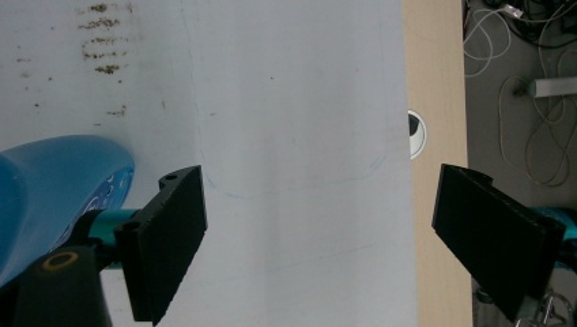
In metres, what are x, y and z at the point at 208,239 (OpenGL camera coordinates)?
(-0.069, -0.066, -0.259)

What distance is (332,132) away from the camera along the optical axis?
0.279m

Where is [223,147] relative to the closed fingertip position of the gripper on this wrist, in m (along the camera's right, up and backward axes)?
(-0.064, 0.020, -0.143)

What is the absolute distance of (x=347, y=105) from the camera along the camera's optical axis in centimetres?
28.1

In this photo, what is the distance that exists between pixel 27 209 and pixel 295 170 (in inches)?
7.78

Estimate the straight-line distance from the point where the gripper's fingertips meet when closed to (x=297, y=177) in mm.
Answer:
162

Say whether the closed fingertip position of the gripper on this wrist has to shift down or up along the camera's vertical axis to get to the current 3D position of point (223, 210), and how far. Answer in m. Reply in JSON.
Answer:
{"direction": "down", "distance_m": 0.035}

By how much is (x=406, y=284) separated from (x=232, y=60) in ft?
0.930

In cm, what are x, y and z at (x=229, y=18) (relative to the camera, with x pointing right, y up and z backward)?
(-4.9, 12.2, -24.8)

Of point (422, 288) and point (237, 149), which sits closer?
point (237, 149)

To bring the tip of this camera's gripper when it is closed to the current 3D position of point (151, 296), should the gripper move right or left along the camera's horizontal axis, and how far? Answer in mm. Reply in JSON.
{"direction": "left", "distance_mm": 40}

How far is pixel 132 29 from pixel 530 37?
4.708 feet

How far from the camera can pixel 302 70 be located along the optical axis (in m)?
0.268

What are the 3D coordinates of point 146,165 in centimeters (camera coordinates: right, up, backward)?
(-11.6, -0.2, -24.1)

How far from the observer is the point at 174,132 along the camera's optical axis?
245 millimetres

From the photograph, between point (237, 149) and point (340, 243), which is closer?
point (237, 149)

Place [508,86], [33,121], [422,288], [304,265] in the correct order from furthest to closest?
1. [508,86]
2. [422,288]
3. [304,265]
4. [33,121]

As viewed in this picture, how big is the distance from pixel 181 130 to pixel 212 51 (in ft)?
0.233

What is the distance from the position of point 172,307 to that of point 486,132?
123.9cm

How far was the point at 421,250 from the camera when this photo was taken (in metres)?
0.337

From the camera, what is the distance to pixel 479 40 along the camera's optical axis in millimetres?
1071

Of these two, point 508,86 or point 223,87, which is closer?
point 223,87

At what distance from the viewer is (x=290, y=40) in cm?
26.3

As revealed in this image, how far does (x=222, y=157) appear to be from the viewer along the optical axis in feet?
0.839

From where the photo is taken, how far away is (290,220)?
0.904 feet

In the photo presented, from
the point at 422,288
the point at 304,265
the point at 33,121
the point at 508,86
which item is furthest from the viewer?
the point at 508,86

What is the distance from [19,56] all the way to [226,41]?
15.0 centimetres
